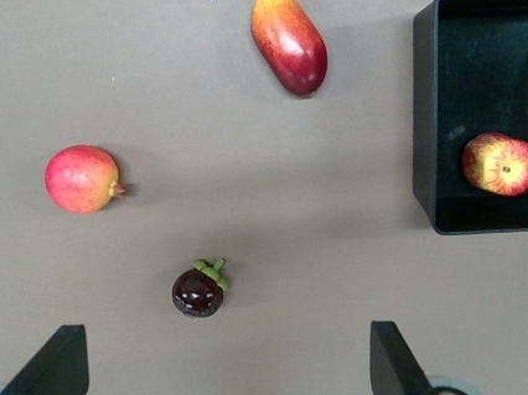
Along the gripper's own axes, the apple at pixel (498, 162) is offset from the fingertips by 26.5 centimeters to the right, 2.1 centimeters up and 35.3 centimeters forward.
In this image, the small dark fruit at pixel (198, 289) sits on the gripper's left.
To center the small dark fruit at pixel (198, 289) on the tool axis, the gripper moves 6.3 centimeters to the left and 13.0 centimeters down.
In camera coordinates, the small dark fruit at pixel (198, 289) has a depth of 55.7 centimeters.
